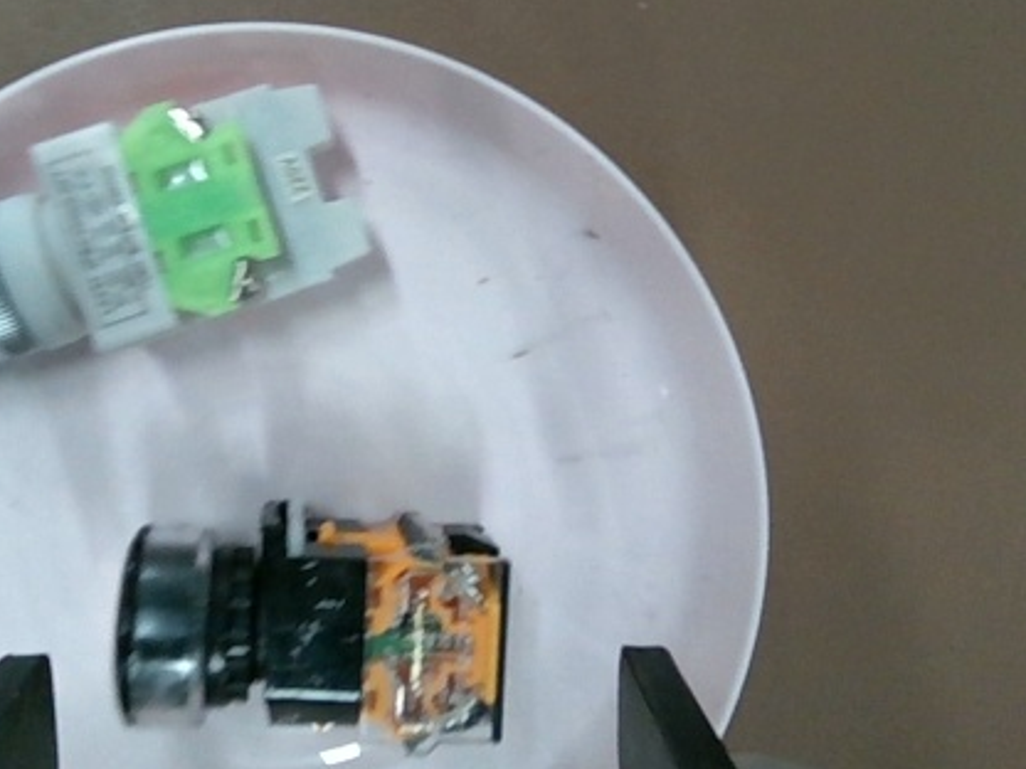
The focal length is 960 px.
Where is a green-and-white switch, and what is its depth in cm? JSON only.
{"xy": [136, 237], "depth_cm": 15.8}
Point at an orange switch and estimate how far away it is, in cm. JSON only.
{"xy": [324, 629], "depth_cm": 16.2}
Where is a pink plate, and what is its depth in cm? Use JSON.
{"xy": [642, 329], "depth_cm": 18.8}
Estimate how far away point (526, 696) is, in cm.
19.0
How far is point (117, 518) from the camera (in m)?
0.187
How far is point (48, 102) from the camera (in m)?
0.169
